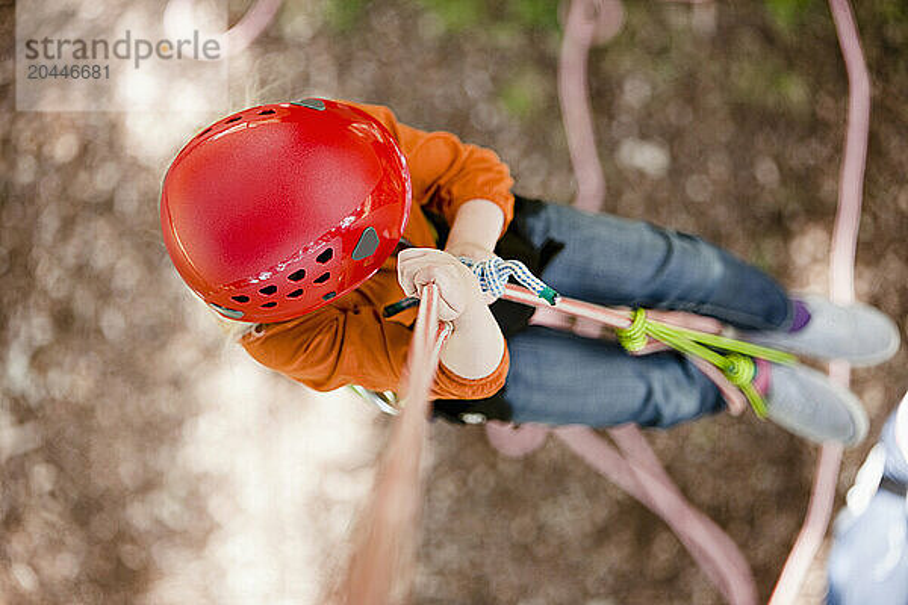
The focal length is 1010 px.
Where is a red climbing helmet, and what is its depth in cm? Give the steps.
Pixel: (285, 207)
Endpoints: (170, 253), (403, 159)
Size in pixels = sqrt((403 - 170)^2 + (253 - 159)^2) = 251 px
Actual size ≈ 21.1 cm
Distance = focal length * actual size / size in pixels = 1010 * 21.1 / 251 = 84.9 cm
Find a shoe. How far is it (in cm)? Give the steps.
Pixel: (836, 333)
Endpoints: (737, 331), (899, 336)
Size in pixels = sqrt((899 - 737)^2 + (336 - 331)^2) = 162 px
Actual size ≈ 22.1 cm
Distance = focal length * actual size / size in pixels = 1010 * 22.1 / 162 = 137.8 cm
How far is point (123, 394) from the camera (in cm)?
156.1
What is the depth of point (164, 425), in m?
1.556
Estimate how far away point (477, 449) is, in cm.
155.2
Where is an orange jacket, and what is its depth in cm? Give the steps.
Pixel: (357, 312)
Endpoints: (324, 387), (472, 145)
Size in pixels = sqrt((472 - 324)^2 + (387 - 145)^2) = 284 px
Actual size ≈ 27.4 cm
Distance = focal length * actual size / size in pixels = 1010 * 27.4 / 284 = 97.4 cm
